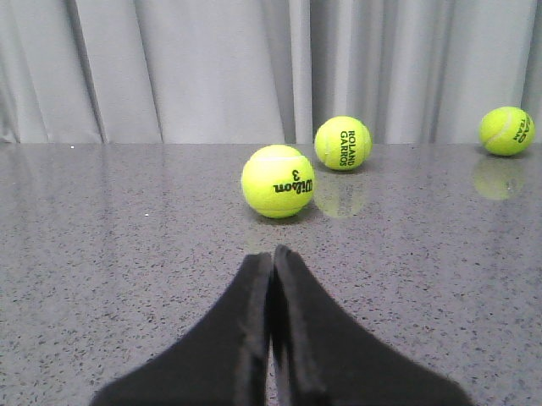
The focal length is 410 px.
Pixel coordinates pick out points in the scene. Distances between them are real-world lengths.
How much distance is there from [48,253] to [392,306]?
0.274 meters

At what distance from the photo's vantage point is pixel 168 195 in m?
0.461

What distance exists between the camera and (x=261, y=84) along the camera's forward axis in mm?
628

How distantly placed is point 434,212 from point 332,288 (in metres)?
0.167

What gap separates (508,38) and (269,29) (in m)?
0.331

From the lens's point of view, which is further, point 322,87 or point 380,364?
point 322,87

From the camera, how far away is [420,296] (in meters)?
0.275

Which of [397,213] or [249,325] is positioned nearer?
[249,325]

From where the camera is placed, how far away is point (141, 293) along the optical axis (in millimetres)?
287

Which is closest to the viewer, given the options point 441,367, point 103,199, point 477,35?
point 441,367

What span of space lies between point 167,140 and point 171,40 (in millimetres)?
157

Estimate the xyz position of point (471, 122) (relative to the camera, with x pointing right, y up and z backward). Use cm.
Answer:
(30.1, 9.4, -63.2)

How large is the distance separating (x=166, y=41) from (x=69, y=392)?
51.7 centimetres

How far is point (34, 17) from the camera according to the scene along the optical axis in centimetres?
60.6

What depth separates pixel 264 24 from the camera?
0.597 m

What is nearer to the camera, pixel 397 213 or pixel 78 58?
pixel 397 213

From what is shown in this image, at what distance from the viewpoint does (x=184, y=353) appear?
6.8cm

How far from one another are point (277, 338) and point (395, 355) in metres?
0.038

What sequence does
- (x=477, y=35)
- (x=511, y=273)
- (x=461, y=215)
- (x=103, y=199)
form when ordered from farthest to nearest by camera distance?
(x=477, y=35), (x=103, y=199), (x=461, y=215), (x=511, y=273)

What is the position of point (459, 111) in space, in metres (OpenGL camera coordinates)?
(0.284, 0.111, -0.633)

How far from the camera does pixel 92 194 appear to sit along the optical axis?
1.546ft

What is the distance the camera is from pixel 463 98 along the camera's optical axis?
0.624 metres

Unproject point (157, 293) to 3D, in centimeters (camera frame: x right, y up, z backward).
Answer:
(-7.9, -7.5, -28.7)
